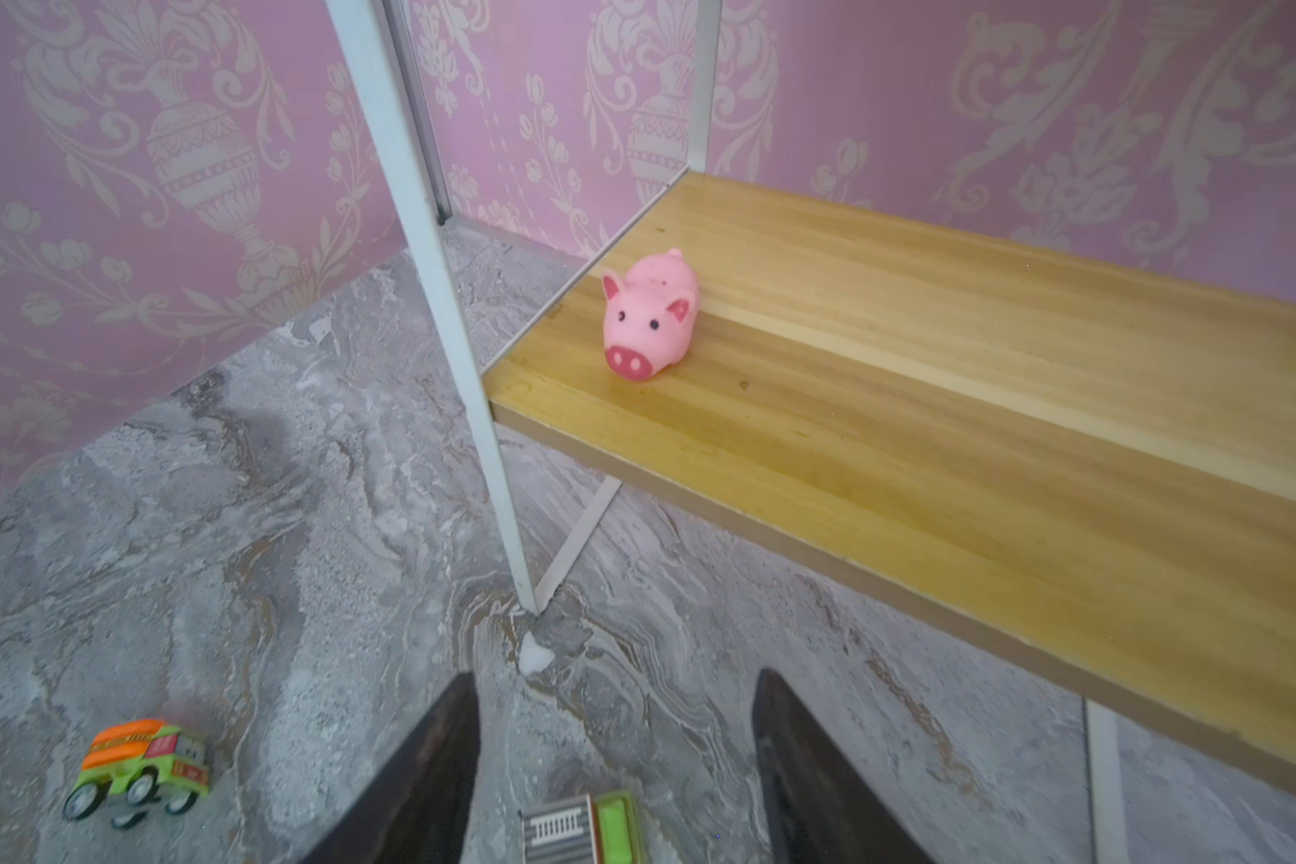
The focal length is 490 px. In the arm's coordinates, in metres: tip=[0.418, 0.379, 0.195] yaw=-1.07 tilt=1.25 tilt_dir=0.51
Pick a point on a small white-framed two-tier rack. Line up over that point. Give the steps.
Small white-framed two-tier rack: at (890, 418)
Where the gripper would land: (617, 828)
Gap right in the image ≈ 0.091 m
Gap up in the image ≈ 0.083 m
Image right, in the arm's axes = (cos(yaw), sin(yaw)) = (cos(-1.07), sin(-1.07)) = (0.480, -0.877)
Image up, in the arm's axes = (-sin(yaw), cos(yaw)) = (0.877, 0.480)
Move = gap right × image right + gap up × image up = 0.091 × (0.480, -0.877) + 0.083 × (0.877, 0.480) = (0.116, -0.040) m
Goal = tip + move = (0.418, 0.379) + (0.116, -0.040) = (0.534, 0.339) m
Distance to move = √(0.116² + (-0.040)²) = 0.123 m
Lined up to begin with (within 0.02 m)? 0.123 ≥ 0.02, so no
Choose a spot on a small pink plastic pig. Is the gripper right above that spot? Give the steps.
Small pink plastic pig: at (649, 318)
Where the gripper would land: (617, 828)
Gap right in the image ≈ 0.012 m
Gap up in the image ≈ 0.103 m
Image right, in the arm's axes = (cos(yaw), sin(yaw)) = (cos(-1.07), sin(-1.07)) = (0.480, -0.877)
Image up, in the arm's axes = (-sin(yaw), cos(yaw)) = (0.877, 0.480)
Move = gap right × image right + gap up × image up = 0.012 × (0.480, -0.877) + 0.103 × (0.877, 0.480) = (0.096, 0.039) m
Goal = tip + move = (0.418, 0.379) + (0.096, 0.039) = (0.514, 0.418) m
Distance to move = √(0.096² + 0.039²) = 0.104 m
Lined up (within 0.02 m)? 0.104 ≥ 0.02, so no
